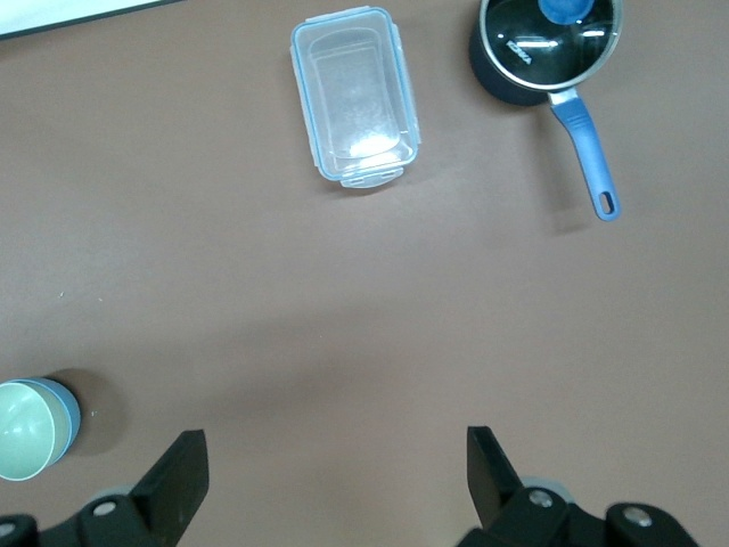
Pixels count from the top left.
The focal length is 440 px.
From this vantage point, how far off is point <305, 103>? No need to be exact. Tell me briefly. 0.59m, roughly.
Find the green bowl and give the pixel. <23, 431>
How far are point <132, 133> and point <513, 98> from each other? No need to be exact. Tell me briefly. Around 0.54m, point to point.
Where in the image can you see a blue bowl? <68, 408>
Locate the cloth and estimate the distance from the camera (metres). I don't see any cloth in this image.
